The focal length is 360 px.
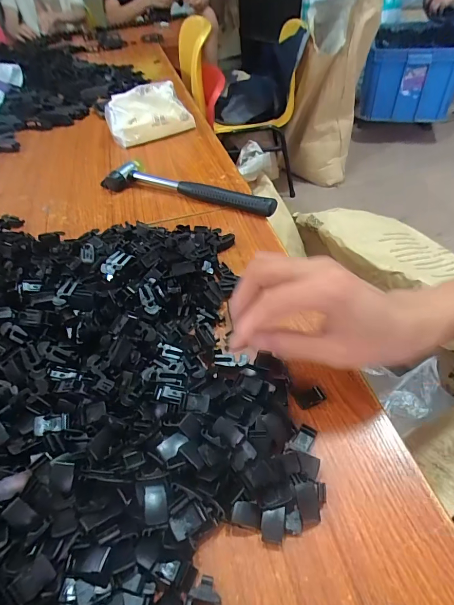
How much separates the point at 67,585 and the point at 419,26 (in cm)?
267.4

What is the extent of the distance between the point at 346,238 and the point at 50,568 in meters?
0.79

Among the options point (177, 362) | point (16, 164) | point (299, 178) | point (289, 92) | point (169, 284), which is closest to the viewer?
point (177, 362)

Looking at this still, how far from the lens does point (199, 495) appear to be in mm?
202

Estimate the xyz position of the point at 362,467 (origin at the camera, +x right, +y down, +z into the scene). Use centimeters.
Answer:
(8.4, 10.2, 22.2)

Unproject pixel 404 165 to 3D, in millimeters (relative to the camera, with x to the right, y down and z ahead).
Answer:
(864, -667, 1740)

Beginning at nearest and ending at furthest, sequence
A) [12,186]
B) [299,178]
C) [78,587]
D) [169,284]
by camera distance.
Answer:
[78,587] → [169,284] → [12,186] → [299,178]

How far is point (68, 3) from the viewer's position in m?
1.75

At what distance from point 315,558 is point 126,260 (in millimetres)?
255

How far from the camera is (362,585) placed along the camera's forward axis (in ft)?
0.60

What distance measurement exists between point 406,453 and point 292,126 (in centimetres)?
148.5

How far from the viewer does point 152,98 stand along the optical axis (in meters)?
0.58

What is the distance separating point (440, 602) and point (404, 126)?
2105mm

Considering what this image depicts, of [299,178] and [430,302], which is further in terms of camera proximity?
[299,178]

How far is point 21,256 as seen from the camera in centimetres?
33.4

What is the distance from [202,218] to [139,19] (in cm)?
197.2

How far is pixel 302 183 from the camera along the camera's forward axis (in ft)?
5.34

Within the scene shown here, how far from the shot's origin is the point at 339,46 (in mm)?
1333

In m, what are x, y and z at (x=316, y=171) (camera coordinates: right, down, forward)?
(0.402, -0.588, 1.606)

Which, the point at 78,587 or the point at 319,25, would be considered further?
the point at 319,25

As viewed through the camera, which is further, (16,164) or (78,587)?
(16,164)

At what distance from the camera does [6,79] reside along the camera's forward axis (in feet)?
2.84

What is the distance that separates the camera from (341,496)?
211 millimetres
